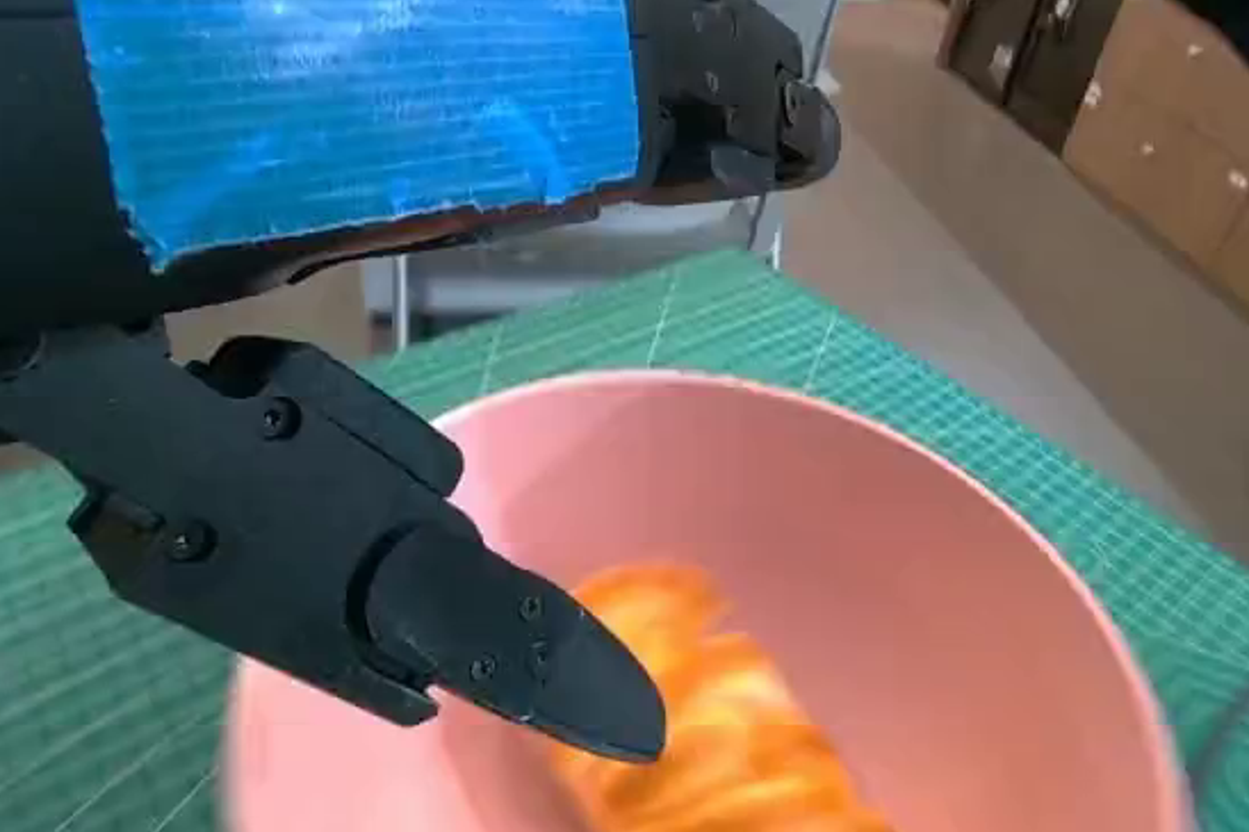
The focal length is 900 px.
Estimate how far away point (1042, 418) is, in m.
1.592
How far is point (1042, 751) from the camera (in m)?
0.207
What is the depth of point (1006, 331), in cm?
181.7
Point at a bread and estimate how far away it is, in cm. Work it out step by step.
Position in the image: (732, 762)
Edge pixels: (595, 831), (791, 694)
Span in the image = sqrt((791 - 595)^2 + (831 - 694)^2) = 239 px
Physical span: about 5.9 cm
Depth = focal length * physical span / span in the image = 900 * 5.9 / 239 = 22.2 cm
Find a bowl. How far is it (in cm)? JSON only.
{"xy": [912, 552], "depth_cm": 25.3}
